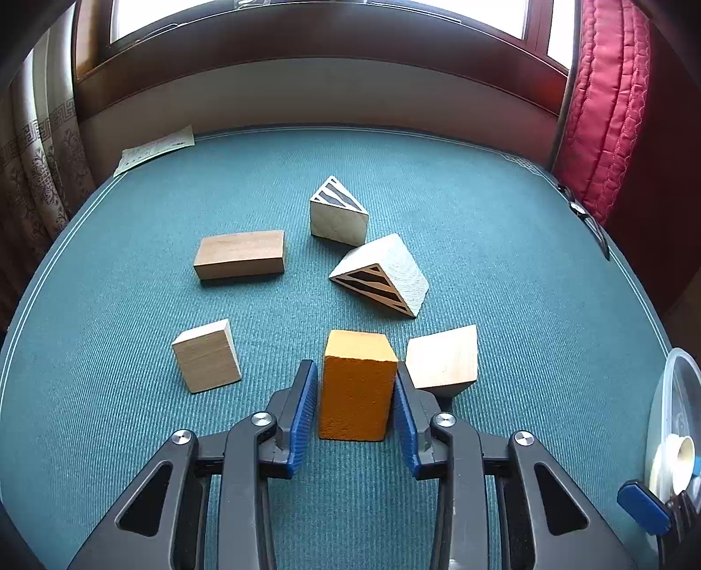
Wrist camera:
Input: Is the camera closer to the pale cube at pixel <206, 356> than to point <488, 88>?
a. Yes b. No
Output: a
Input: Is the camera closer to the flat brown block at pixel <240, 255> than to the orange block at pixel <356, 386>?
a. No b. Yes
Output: a
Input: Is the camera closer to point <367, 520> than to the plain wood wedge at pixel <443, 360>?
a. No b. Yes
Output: b
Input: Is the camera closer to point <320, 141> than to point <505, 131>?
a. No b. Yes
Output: b
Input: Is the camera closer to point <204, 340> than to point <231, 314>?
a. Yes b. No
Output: a
